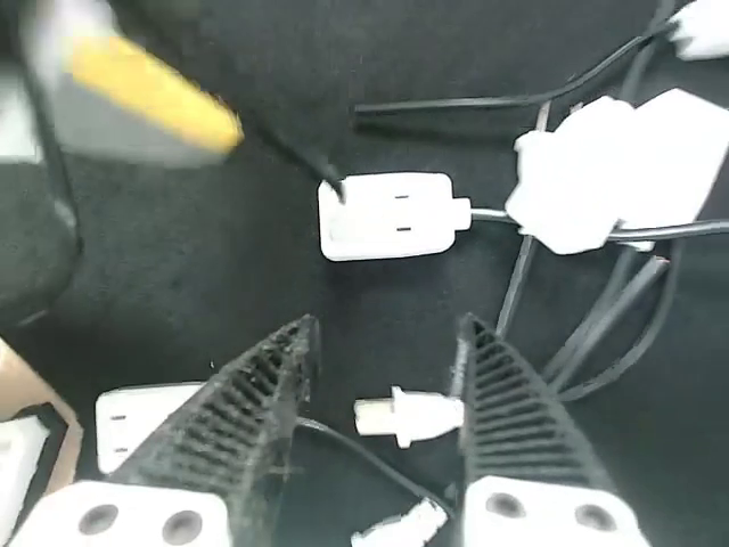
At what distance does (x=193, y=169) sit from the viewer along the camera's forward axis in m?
0.207

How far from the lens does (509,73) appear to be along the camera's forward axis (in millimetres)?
208

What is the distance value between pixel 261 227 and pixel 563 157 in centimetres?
11.5

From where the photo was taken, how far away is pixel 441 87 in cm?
20.8

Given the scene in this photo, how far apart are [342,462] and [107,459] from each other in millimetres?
88

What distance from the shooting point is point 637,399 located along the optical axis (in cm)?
20.9

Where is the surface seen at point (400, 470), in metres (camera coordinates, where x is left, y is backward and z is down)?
(-0.017, -0.208, 0.082)

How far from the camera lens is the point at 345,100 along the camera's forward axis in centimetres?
20.7

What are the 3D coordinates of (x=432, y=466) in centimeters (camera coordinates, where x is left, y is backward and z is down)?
(-3.0, -20.8, 8.1)

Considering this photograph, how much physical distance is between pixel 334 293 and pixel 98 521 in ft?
0.454

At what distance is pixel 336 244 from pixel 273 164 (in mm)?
45

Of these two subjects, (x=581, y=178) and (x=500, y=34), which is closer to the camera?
(x=581, y=178)

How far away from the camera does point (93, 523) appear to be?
74 mm

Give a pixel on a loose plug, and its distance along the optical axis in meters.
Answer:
[404, 416], 0.190 meters

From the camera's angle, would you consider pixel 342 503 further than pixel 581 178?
Yes

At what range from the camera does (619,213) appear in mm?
189

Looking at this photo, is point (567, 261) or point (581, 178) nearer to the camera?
point (581, 178)

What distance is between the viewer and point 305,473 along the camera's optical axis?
0.207 m
